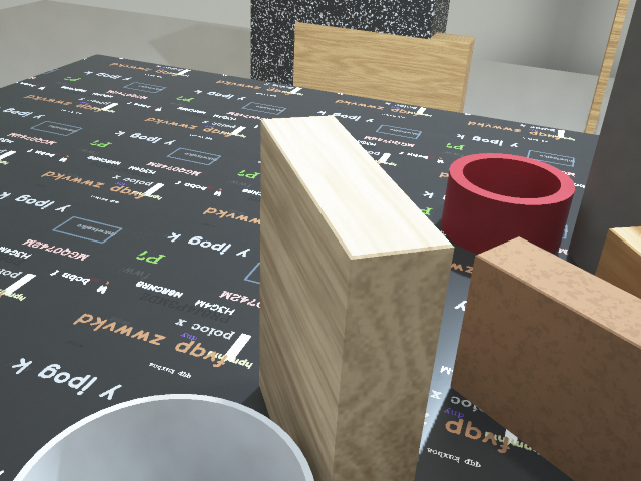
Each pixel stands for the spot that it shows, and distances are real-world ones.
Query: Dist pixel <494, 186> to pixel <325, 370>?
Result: Approx. 15 inches
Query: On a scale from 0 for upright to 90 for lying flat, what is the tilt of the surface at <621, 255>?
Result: Approx. 0 deg
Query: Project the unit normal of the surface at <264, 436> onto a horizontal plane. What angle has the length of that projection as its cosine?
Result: Approx. 3 deg
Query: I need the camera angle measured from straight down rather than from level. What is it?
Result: Approx. 60 deg
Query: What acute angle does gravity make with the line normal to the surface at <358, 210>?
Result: Approx. 0 deg
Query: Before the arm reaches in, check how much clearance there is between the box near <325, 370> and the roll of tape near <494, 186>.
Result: Approx. 7 inches
